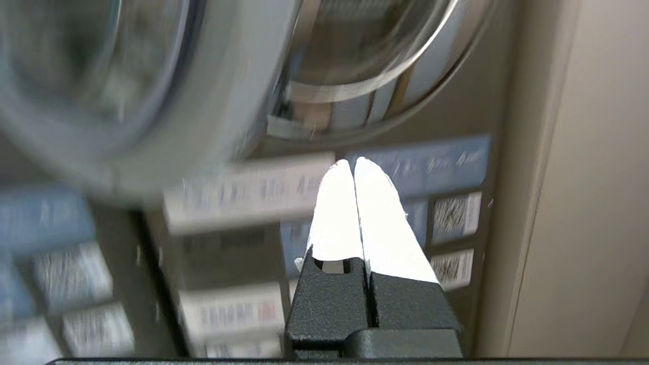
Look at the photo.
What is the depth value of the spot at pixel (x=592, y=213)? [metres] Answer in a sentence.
The camera is separated from the spot at pixel (x=592, y=213) by 0.713m.
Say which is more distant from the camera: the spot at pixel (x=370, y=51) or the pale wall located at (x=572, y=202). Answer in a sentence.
Of the pair the spot at pixel (x=370, y=51) and the pale wall located at (x=572, y=202), the one farther out is the pale wall located at (x=572, y=202).
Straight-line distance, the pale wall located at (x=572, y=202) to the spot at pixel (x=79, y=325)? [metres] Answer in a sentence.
Taking depth into account, the pale wall located at (x=572, y=202) and the spot at pixel (x=79, y=325) are 0.995m apart.
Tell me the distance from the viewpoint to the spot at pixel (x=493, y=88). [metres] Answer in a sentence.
In camera coordinates, the spot at pixel (x=493, y=88) has a depth of 0.577m.
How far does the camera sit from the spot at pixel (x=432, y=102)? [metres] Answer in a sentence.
The estimated depth of the spot at pixel (x=432, y=102) from the camera is 0.553m.
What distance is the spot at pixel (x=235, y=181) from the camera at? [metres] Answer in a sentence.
The camera's distance to the spot at pixel (x=235, y=181) comes out to 0.538m.
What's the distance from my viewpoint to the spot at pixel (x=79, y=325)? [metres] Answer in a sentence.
The depth of the spot at pixel (x=79, y=325) is 0.597m.
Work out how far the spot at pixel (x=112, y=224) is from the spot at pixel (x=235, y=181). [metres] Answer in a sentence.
A string stretched from the spot at pixel (x=112, y=224) to the spot at pixel (x=235, y=181) would measure 0.228m.
